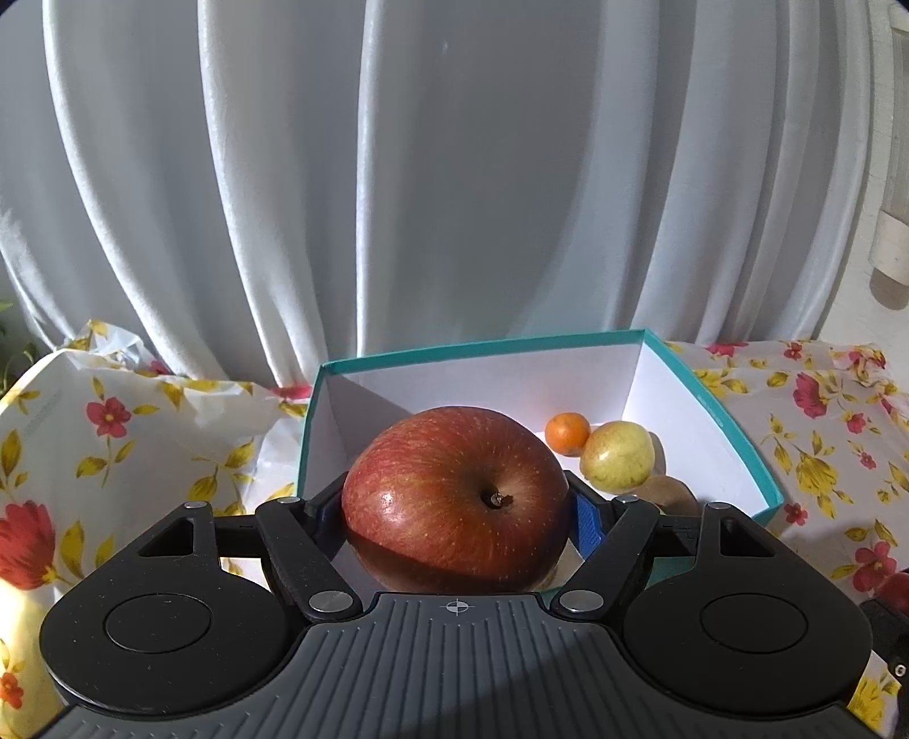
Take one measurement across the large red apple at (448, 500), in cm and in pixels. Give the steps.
True span ≈ 6.1 cm
Opposite edges: (341, 500), (570, 500)
Apparent span = 570 - 341 = 229 px
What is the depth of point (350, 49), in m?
0.27
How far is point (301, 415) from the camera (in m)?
0.42
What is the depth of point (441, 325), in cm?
46.0
